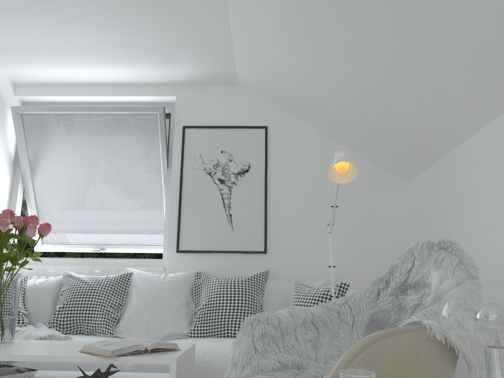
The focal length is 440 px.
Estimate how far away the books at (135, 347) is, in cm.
180.1
